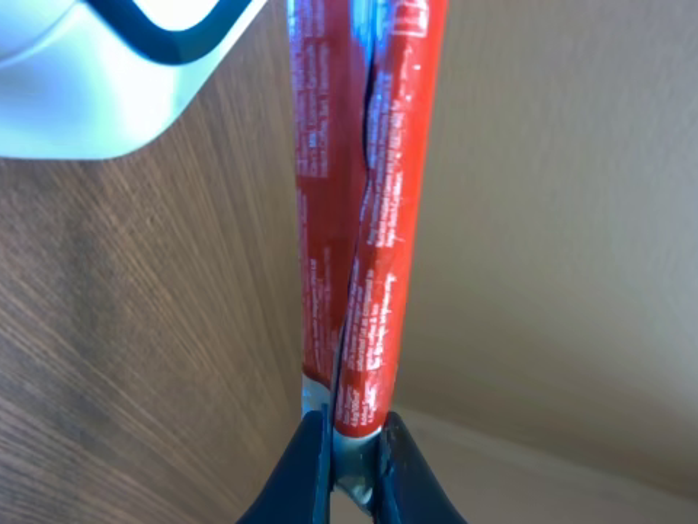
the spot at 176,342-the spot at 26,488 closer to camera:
spot at 26,488
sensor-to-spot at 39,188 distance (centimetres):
14.4
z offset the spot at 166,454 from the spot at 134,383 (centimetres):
4.2
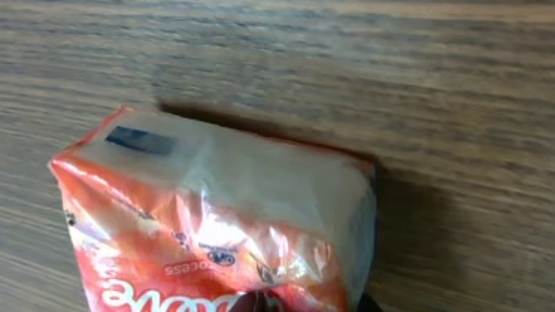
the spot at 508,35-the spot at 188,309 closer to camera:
spot at 508,35
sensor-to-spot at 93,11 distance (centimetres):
10.0
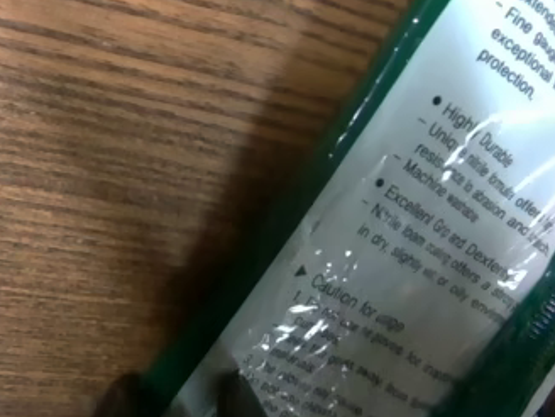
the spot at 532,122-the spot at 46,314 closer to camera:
spot at 46,314
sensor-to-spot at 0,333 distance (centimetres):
8.2
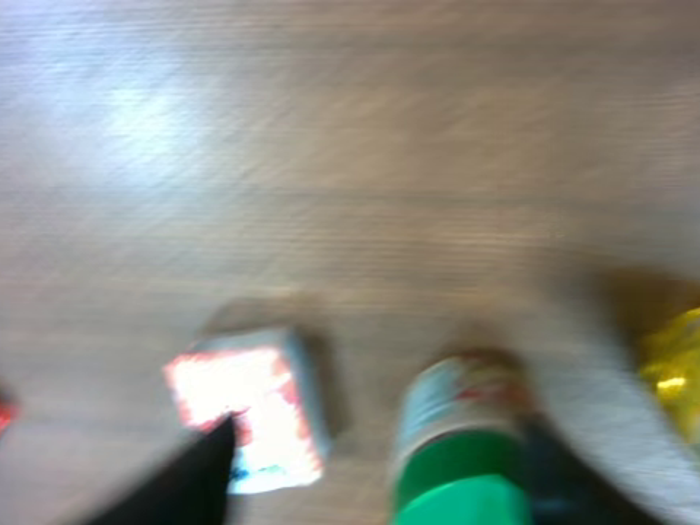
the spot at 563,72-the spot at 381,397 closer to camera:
spot at 563,72
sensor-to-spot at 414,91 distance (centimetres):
18.9
